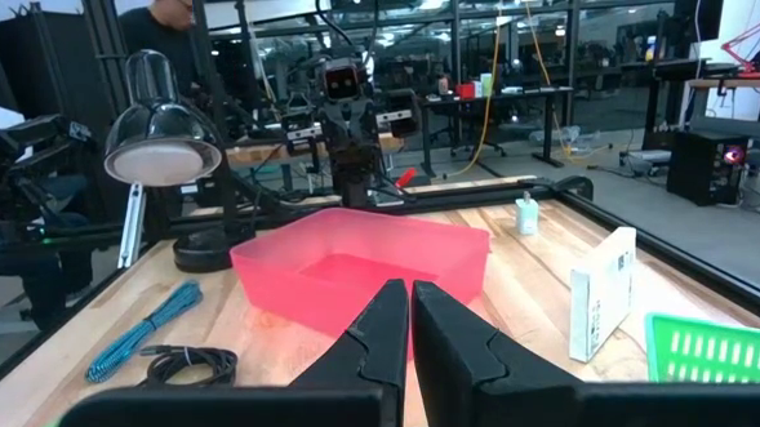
| the slatted green basket at [701, 352] offset from fingertips | 220 mm right / 128 mm down / 150 mm forward |
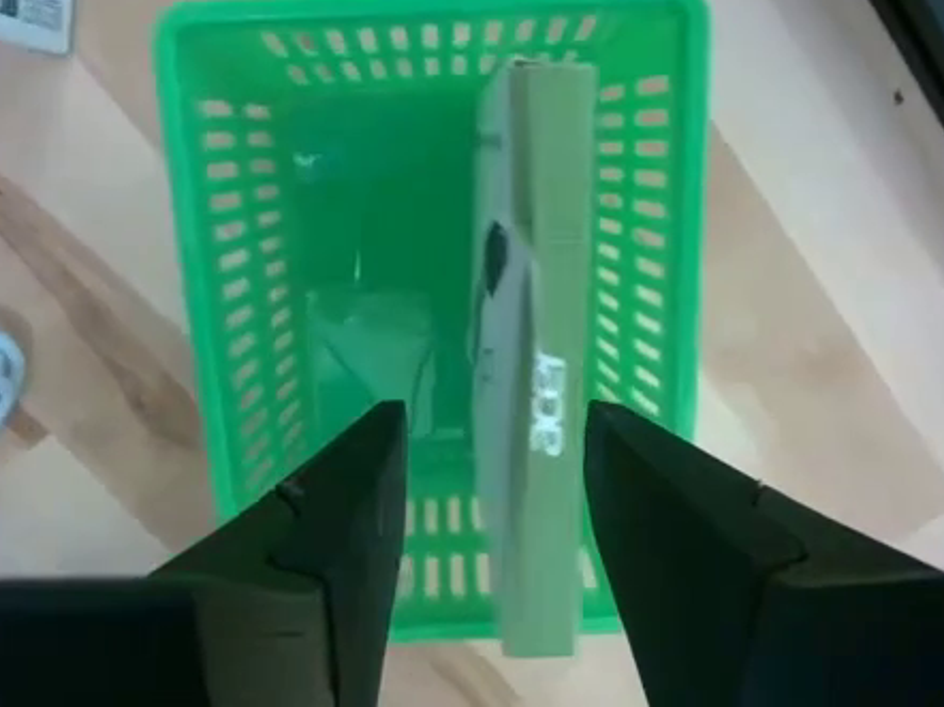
| the green basket at [321, 86] offset from fingertips | 43 mm left / 49 mm up / 102 mm forward |
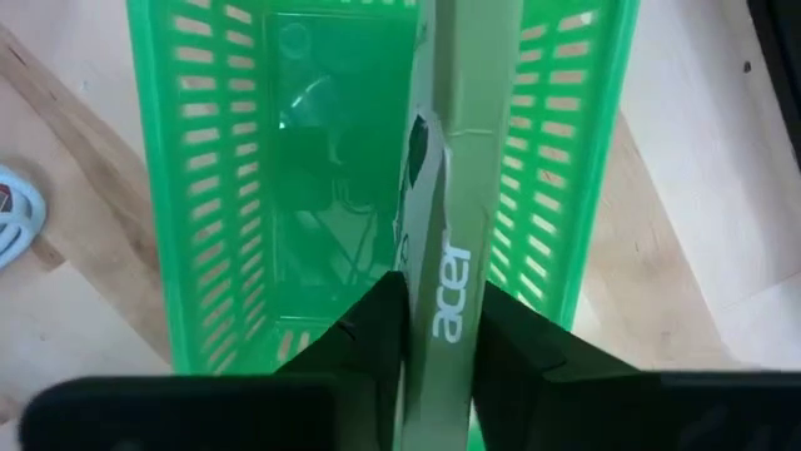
| the slatted green basket at [273, 75] offset from fingertips | 55 mm left / 54 mm up / 59 mm forward |
